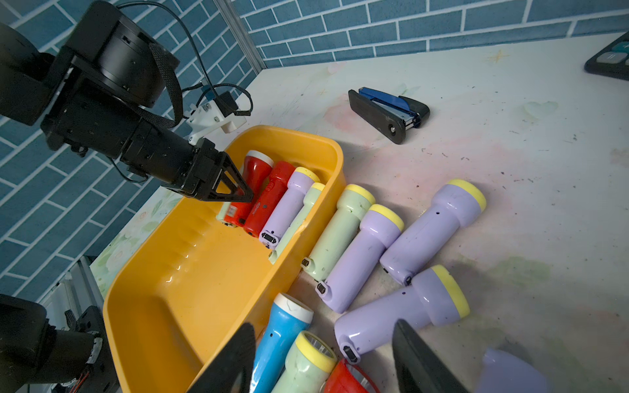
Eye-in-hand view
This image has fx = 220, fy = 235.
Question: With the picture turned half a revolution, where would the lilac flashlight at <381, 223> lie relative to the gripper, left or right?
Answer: left

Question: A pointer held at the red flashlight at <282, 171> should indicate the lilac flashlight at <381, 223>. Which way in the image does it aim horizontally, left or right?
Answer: right

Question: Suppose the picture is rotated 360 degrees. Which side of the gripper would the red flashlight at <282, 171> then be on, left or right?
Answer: left

